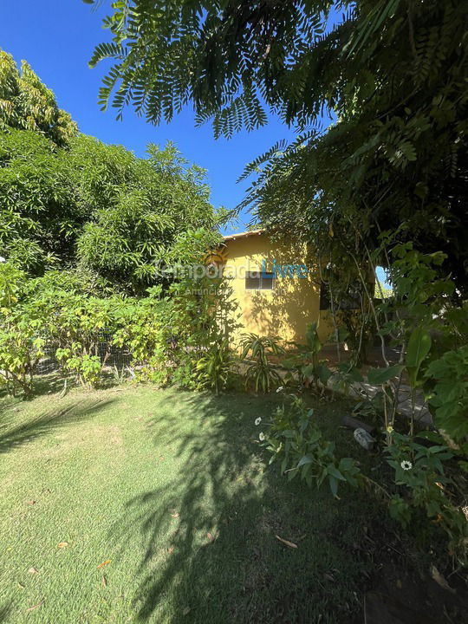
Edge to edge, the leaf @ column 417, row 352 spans 0.09 meters.
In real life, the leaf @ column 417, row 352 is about 0.25 meters long.
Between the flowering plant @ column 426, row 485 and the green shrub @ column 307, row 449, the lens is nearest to the flowering plant.
